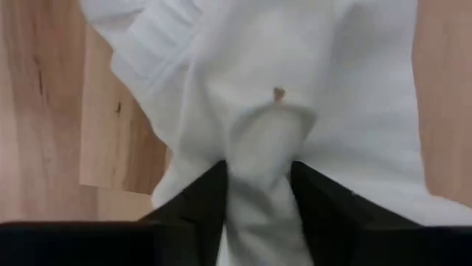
alignment offset from the gripper axis to the white cloth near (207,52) (millimeters)	22 to the left / 54 up
